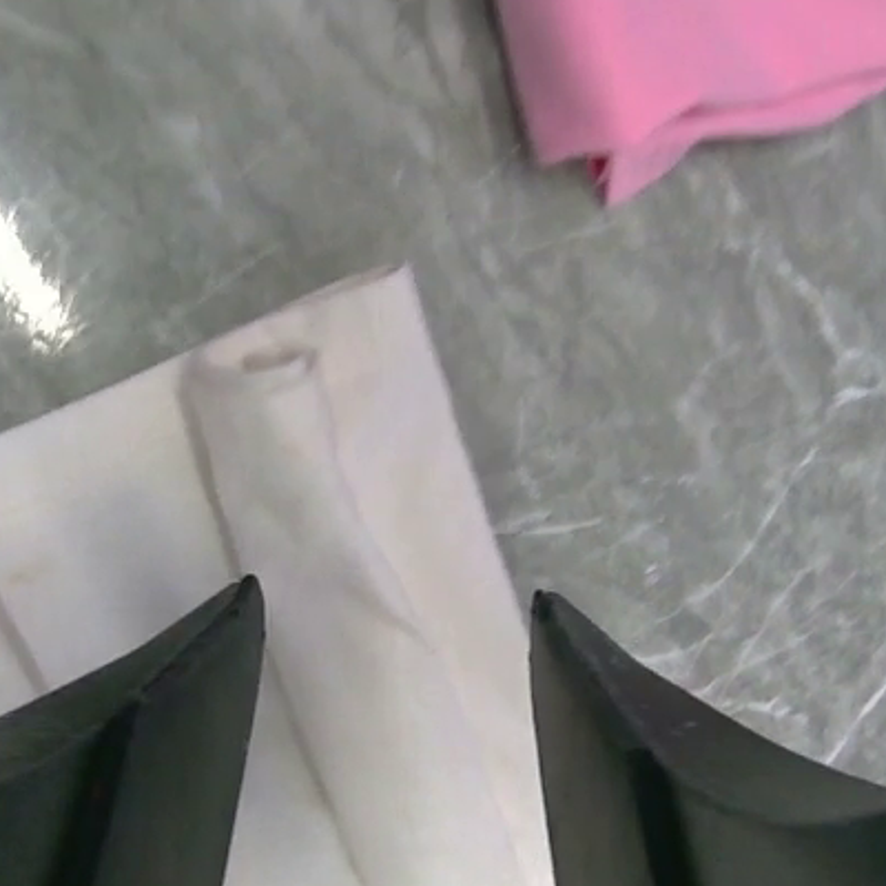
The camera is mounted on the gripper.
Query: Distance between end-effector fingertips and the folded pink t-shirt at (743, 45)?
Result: around 195 mm
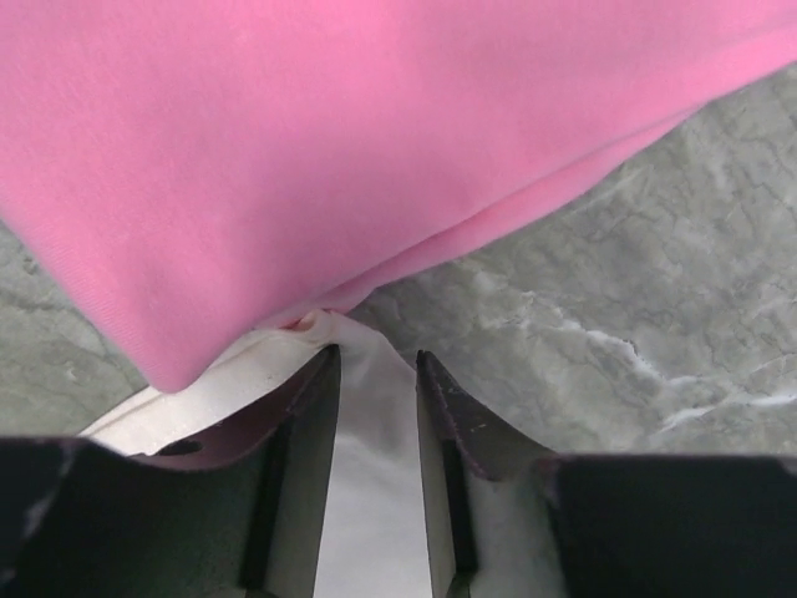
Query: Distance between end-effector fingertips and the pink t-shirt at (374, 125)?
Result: around 70 mm
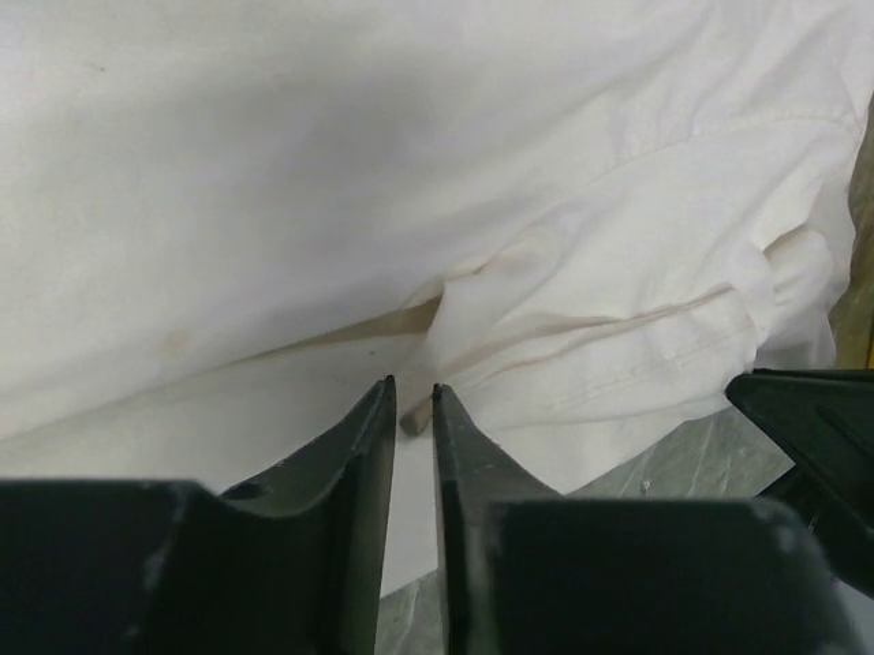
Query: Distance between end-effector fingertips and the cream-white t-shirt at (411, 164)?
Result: around 68 mm
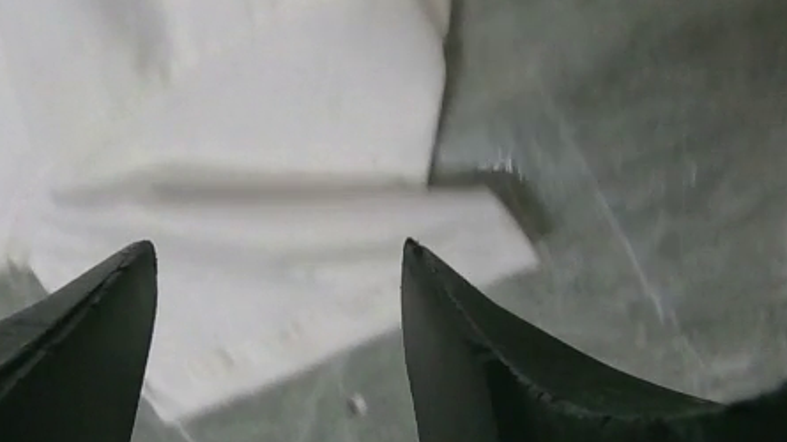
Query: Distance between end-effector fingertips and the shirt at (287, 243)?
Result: around 108 mm
